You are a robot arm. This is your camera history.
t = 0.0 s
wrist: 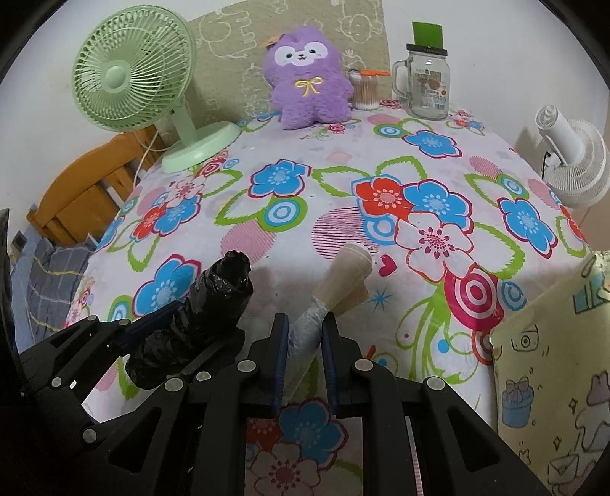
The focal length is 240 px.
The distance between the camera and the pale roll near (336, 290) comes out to 114 millimetres.
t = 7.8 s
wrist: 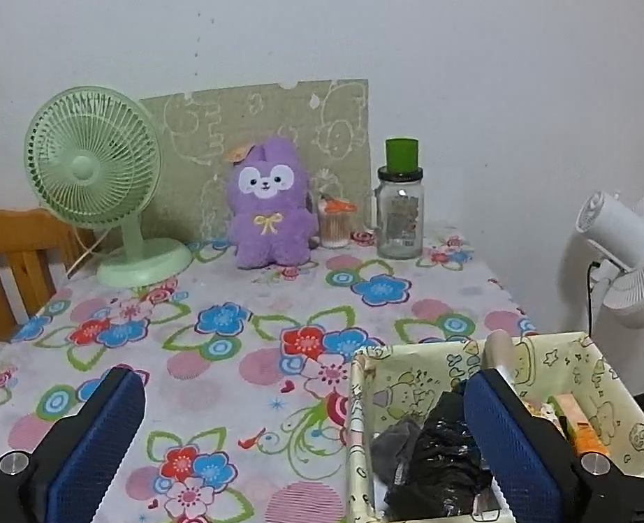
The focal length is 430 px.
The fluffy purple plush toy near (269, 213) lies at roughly 665 millimetres from the camera.
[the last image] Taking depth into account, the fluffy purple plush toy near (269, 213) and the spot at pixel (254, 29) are 327 millimetres apart.
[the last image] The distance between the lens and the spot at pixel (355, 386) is 273 millimetres.
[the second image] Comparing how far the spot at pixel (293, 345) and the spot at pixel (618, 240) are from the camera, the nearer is the spot at pixel (293, 345).
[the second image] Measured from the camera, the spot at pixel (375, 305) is 556 millimetres away.
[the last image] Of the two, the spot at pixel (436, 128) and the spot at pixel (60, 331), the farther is the spot at pixel (436, 128).
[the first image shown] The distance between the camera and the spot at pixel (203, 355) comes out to 107 millimetres.
